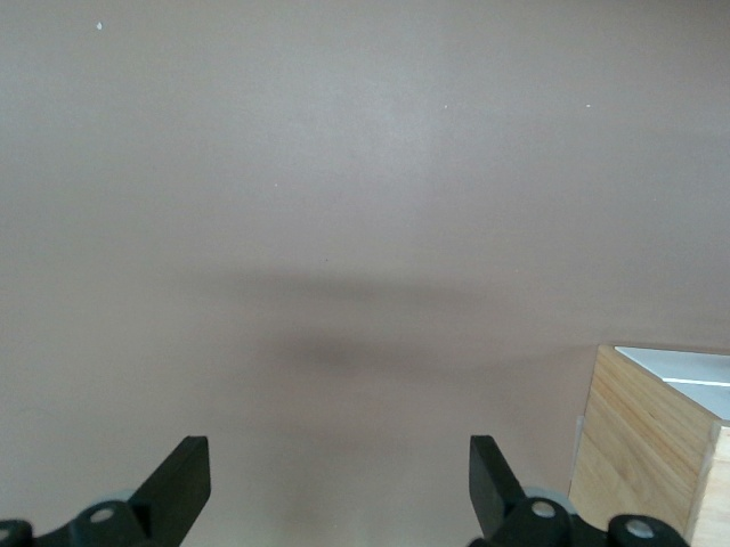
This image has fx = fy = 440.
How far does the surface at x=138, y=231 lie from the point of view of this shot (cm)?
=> around 54.4 cm
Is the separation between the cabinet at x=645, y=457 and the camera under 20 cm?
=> no
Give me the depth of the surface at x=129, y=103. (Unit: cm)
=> around 51.2 cm
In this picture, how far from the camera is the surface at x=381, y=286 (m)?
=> around 0.561 m
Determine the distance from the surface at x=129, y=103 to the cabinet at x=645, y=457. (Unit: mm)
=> around 706 mm
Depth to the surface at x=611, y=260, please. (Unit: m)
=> around 0.554 m
